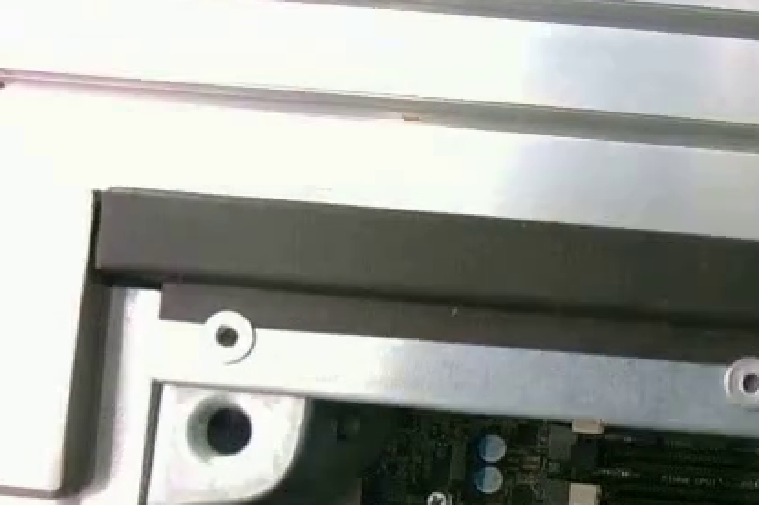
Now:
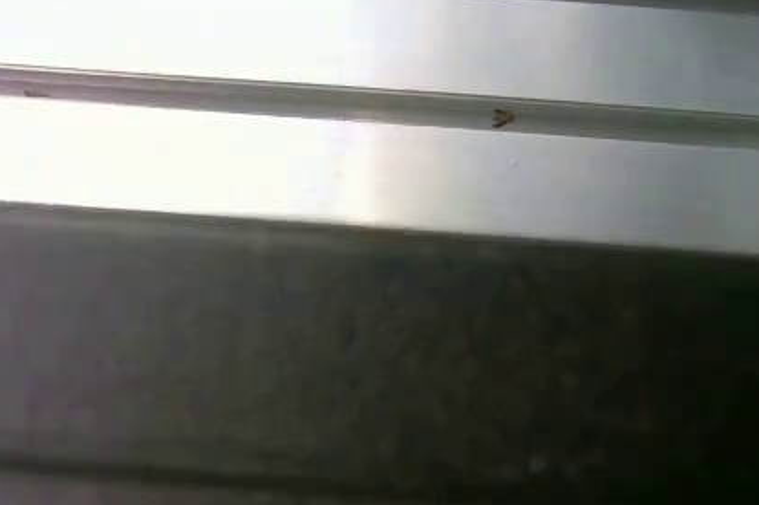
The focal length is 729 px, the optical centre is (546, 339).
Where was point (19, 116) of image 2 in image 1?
[414, 138]
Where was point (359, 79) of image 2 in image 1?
[694, 113]
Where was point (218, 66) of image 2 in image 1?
[577, 99]
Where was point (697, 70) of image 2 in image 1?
out of view
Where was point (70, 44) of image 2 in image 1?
[452, 78]
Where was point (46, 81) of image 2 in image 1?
[429, 108]
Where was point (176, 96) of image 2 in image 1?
[539, 122]
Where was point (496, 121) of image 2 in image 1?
out of view
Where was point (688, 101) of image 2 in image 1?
out of view
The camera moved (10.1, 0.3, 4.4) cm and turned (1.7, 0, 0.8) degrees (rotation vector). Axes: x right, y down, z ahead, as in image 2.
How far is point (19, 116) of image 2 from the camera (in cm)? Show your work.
Match in image 1: (414, 138)
Lens distortion: too large to triangulate
Depth ≈ 19.9 cm
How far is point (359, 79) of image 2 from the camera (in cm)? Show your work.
Match in image 1: (694, 113)
Lens distortion: small
Without the rotation = (694, 113) rotated by (-1.7, 0, -0.8) degrees = (690, 134)
Shift in x = 690 - 359 = 331 px
Pixels from centre = 690 - 546 = 144 px
Depth = (focal length * move right - pixels from centre * move ahead) / shift = (729 * 10.1 - 144 * 4.4) / 331 = (7362.9 - 633.6) / 331 = 6729.3 / 331 = 20.3 cm
